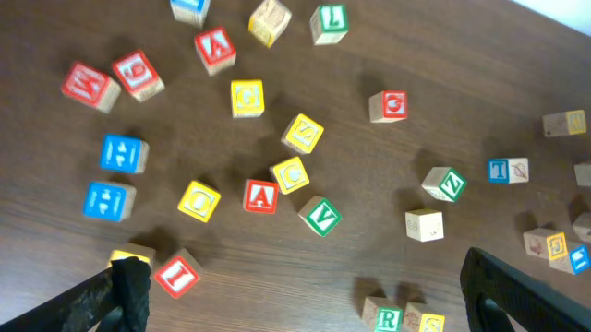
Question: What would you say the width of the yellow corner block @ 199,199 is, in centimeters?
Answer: Maybe 3.0 cm.

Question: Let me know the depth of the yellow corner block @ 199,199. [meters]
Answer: That's 0.285 m.

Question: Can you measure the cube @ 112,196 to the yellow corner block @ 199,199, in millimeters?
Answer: About 76 mm.

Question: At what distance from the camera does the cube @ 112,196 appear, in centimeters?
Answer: Looks like 26.7 cm.

